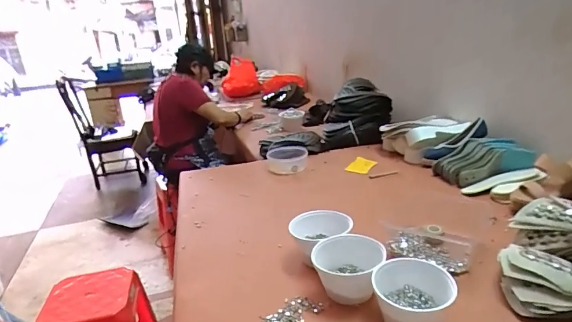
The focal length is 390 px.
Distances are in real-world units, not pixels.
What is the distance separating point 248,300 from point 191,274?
166mm

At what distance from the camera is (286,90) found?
2.248 m

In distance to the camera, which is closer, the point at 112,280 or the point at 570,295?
the point at 570,295

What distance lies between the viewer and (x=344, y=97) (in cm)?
148.9

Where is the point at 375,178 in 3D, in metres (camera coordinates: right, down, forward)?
(0.271, 0.054, 1.191)

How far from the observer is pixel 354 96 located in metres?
1.494

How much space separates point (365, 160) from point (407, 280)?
2.250ft

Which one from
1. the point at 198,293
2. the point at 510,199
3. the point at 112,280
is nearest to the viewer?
the point at 198,293

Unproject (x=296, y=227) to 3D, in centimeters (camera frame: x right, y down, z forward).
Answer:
(2.4, 14.8, 86.7)

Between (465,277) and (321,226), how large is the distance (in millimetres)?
298

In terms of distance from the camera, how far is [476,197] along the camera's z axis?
103.8 centimetres

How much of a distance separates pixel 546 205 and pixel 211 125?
1.697 meters

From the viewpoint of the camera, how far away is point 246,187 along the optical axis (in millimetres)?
1228

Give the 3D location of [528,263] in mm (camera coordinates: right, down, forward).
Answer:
(409, 172, 661)

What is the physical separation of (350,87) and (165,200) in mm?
1188

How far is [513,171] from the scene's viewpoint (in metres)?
1.070

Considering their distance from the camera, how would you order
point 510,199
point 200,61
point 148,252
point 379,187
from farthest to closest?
point 148,252, point 200,61, point 379,187, point 510,199

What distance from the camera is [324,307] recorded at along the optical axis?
2.309 feet

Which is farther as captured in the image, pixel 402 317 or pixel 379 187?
pixel 379 187

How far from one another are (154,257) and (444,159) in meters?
1.873

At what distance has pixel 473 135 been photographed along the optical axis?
1.200 meters

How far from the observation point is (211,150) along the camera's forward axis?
2050 millimetres

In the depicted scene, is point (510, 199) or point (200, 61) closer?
point (510, 199)
